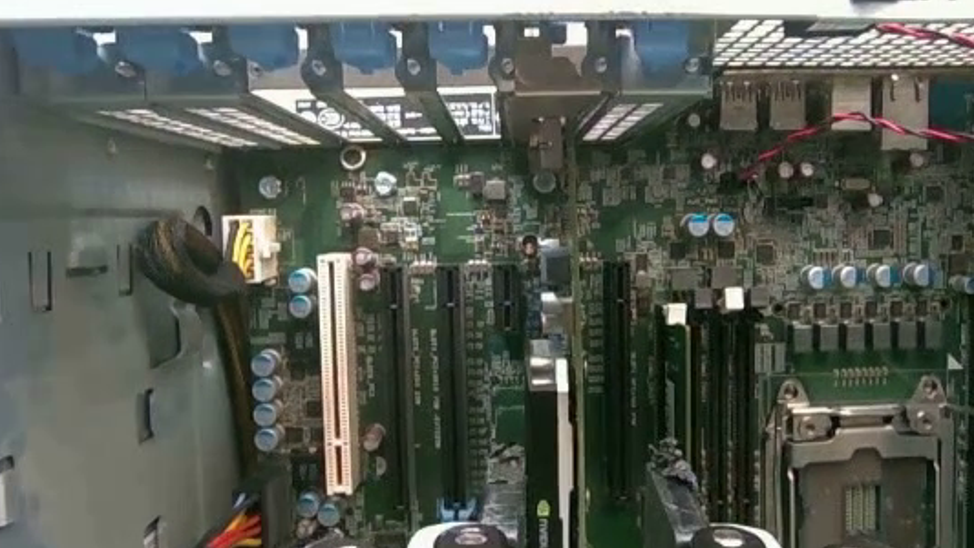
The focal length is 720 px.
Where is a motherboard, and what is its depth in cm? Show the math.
Pixel: (722, 298)
Edge pixels: (256, 444), (969, 329)
Apparent size = √((969 − 256)² + (444 − 329)²) = 722 px
Actual size ≈ 27.3 cm
Distance = focal length × actual size ÷ apparent size = 720 × 27.3 ÷ 722 = 27.2 cm
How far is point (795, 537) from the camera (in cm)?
27.6
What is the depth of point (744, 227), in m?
0.273
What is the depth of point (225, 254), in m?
0.232
